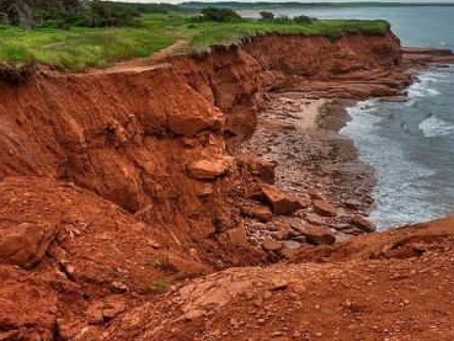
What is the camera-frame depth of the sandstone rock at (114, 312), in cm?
853.1
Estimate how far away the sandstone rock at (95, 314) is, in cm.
843.8
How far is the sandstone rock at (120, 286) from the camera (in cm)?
927.3
